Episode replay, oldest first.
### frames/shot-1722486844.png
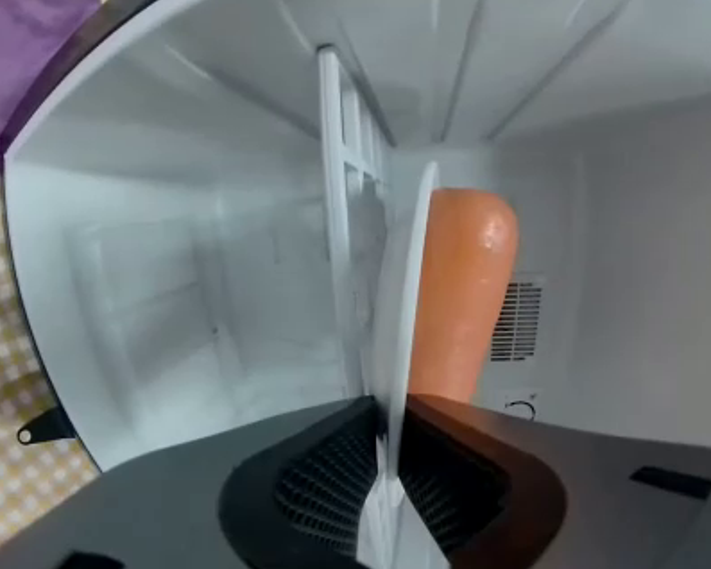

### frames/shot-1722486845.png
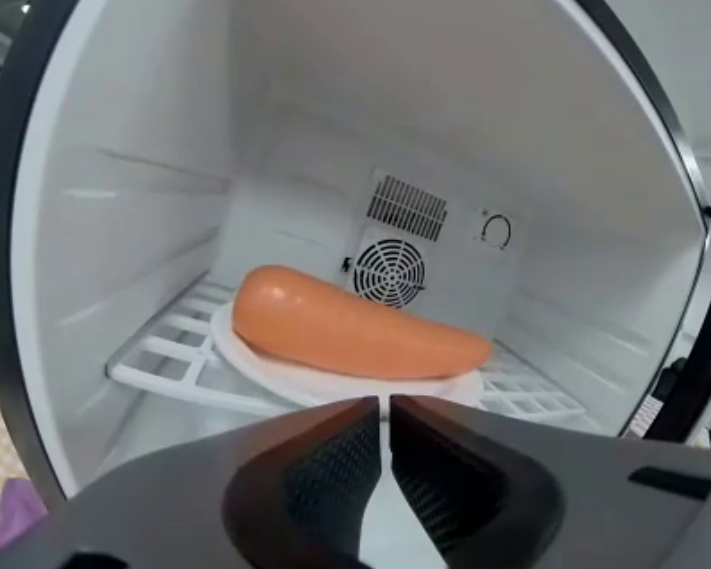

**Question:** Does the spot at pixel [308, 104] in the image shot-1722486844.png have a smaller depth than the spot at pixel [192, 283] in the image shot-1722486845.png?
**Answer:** yep

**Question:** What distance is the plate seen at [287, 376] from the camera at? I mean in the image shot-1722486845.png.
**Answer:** 5.1 in

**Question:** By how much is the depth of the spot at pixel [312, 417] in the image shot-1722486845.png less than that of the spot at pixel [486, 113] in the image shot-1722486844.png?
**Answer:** 1.5 in

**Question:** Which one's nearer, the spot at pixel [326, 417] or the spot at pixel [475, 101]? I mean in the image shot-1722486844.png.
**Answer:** the spot at pixel [326, 417]

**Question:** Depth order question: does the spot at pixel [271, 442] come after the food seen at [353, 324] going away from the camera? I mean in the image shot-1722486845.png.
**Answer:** nope

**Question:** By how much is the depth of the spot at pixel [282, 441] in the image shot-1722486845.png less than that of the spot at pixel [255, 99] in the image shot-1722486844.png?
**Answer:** 1.4 in

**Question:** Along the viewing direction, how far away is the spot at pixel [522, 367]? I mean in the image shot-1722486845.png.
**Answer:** 10.3 in

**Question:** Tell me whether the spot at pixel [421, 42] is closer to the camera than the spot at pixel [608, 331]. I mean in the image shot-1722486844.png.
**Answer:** yep

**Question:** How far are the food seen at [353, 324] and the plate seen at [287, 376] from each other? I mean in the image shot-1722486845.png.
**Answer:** 1.6 in

